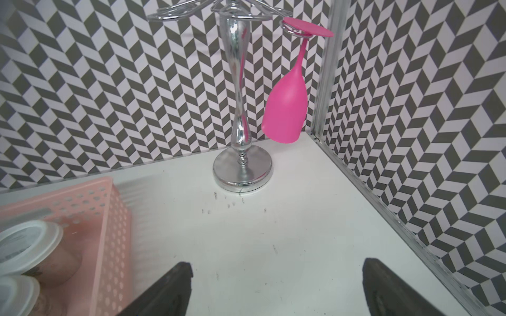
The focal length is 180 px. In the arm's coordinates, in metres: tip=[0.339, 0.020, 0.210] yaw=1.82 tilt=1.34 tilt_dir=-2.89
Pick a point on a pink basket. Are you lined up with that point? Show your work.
Pink basket: at (87, 207)
Going straight down, the gripper lands: below the image
Offset right in the image: about -0.304 m
Offset up in the image: about 0.142 m
Image right, in the arm's axes = (cos(yaw), sin(yaw)) = (cos(1.82), sin(1.82)) = (-0.247, 0.969)
Image up, in the arm's axes = (-sin(yaw), cos(yaw)) = (-0.969, -0.247)
Move = offset right * image right + offset up * image up = -0.304 * (-0.247, 0.969) + 0.142 * (-0.969, -0.247) = (-0.063, -0.330) m
Goal = tip + move = (0.339, 0.020) + (-0.063, -0.330) = (0.276, -0.310) m
Length of the move = sqrt((-0.063)^2 + (-0.330)^2) = 0.336 m
Lined up (within 0.02 m)? 0.336 >= 0.02, so no
